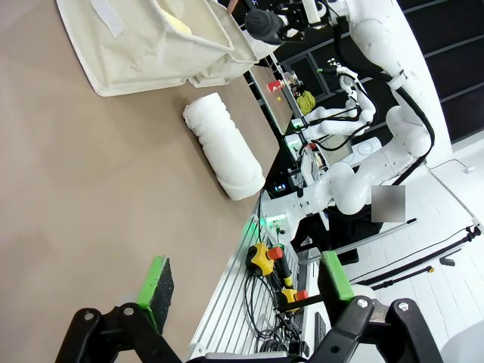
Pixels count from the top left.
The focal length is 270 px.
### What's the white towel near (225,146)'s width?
8.0 centimeters

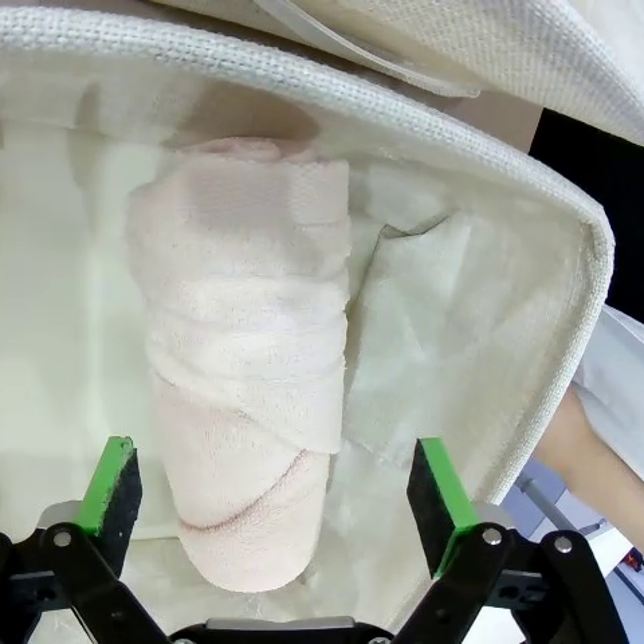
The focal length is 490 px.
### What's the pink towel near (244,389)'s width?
7.1 centimeters

